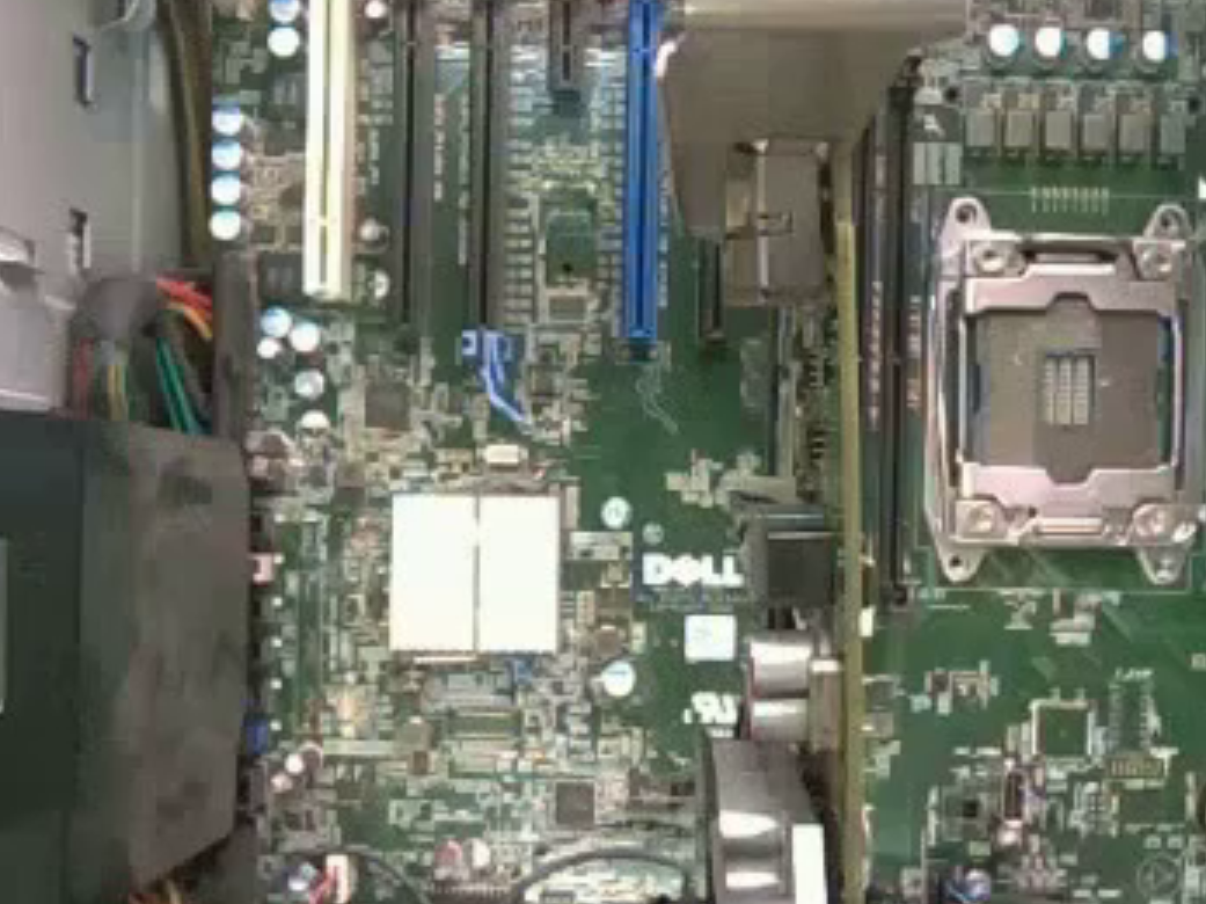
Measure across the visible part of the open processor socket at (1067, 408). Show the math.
Real size: about 8.3 cm
Endpoints: (1063, 547), (1072, 238)
Apparent size = sqrt((1072 - 1063)^2 + (547 - 238)^2) = 309 px
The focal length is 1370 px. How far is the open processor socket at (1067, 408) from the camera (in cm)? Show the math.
Depth = focal length * real size / apparent size = 1370 * 8.3 / 309 = 36.8 cm
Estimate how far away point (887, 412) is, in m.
0.368
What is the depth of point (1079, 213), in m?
0.369
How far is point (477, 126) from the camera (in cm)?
36.4
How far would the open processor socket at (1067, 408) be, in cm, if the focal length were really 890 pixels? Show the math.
Depth = focal length * real size / apparent size = 890 * 8.3 / 309 = 23.9 cm
